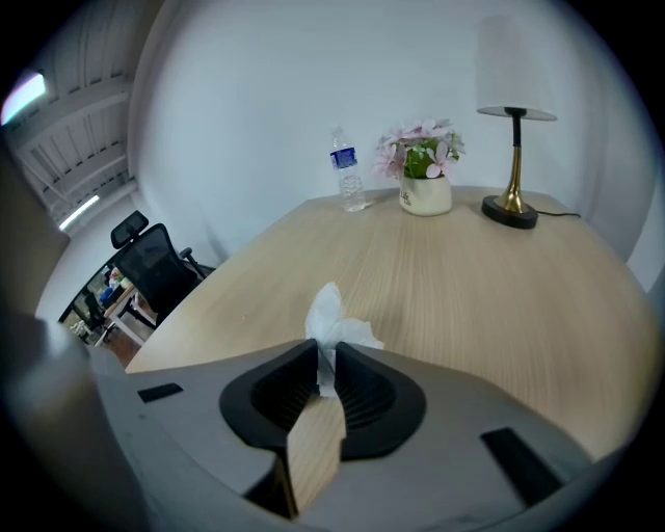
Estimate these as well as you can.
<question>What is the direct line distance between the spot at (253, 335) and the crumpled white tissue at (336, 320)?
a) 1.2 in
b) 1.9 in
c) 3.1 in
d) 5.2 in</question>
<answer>d) 5.2 in</answer>
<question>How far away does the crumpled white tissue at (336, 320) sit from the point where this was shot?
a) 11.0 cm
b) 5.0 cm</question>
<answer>a) 11.0 cm</answer>
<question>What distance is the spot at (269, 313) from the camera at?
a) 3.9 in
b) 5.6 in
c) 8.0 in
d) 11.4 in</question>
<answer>c) 8.0 in</answer>
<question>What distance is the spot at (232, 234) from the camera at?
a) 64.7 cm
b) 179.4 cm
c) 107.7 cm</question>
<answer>c) 107.7 cm</answer>
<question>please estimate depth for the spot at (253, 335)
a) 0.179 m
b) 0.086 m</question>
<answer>a) 0.179 m</answer>
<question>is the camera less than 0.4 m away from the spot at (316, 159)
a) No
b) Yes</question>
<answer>a) No</answer>
